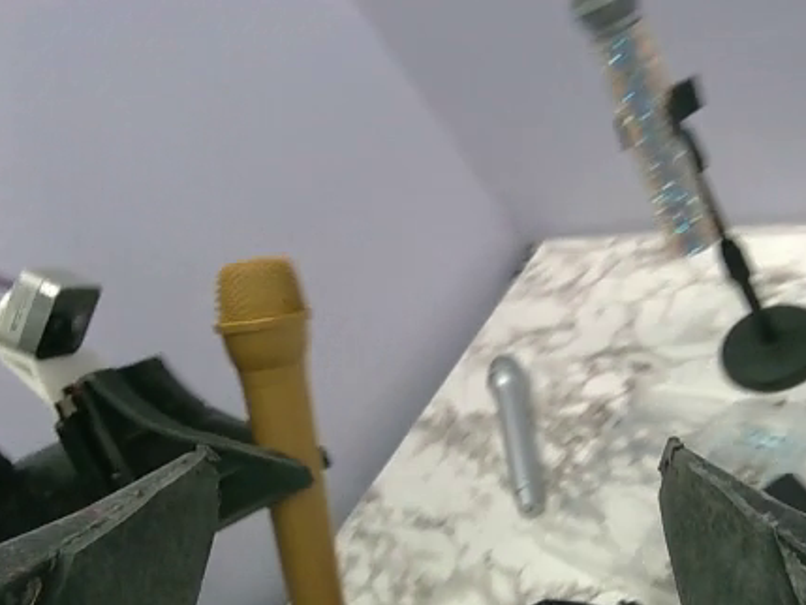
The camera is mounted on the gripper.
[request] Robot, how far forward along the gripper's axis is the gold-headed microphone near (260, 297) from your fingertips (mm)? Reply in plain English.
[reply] 175 mm ahead.
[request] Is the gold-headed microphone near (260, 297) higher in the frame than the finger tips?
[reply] Yes.
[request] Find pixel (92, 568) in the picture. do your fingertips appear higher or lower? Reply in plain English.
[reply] In the picture, the fingertips appear higher than pixel (92, 568).
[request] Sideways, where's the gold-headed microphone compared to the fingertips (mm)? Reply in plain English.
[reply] About 92 mm left.
